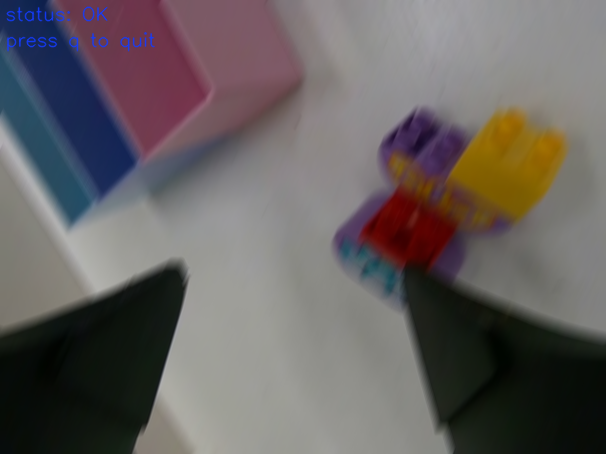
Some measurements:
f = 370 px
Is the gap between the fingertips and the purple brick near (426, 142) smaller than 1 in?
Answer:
No
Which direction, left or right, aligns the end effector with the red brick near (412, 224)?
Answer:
Right
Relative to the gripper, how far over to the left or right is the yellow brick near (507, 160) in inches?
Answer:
3.1 in right
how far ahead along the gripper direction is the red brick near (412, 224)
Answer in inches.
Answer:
0.9 in
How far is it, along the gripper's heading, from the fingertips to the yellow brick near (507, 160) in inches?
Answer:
0.9 in
